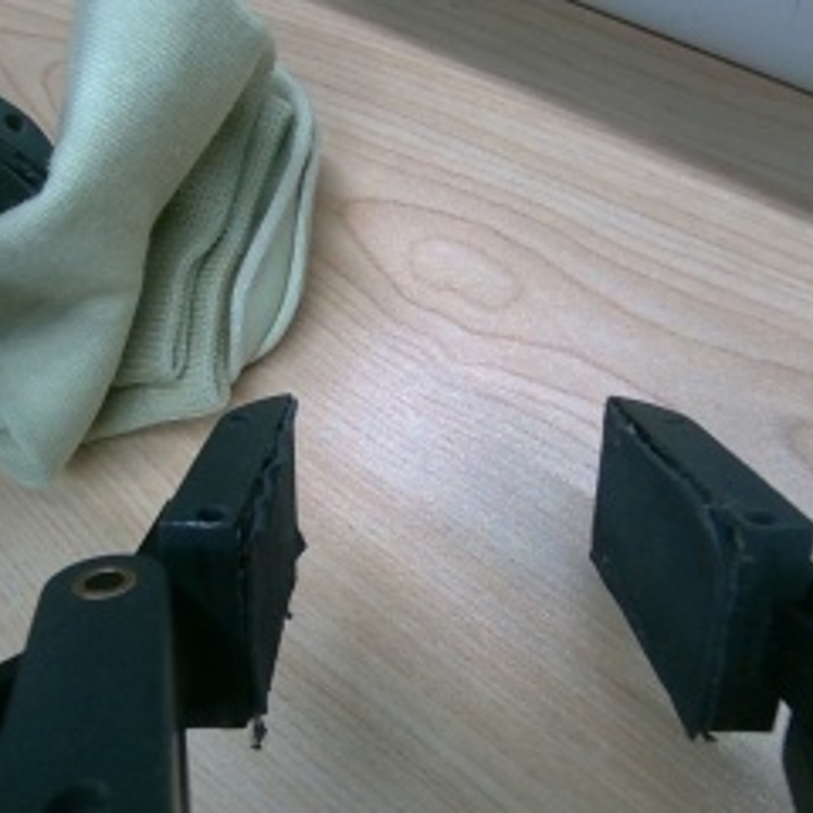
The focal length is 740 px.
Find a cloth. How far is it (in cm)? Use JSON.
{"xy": [123, 282], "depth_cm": 13.4}
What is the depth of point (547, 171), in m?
0.15
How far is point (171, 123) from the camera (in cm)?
12.5
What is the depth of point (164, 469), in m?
0.15
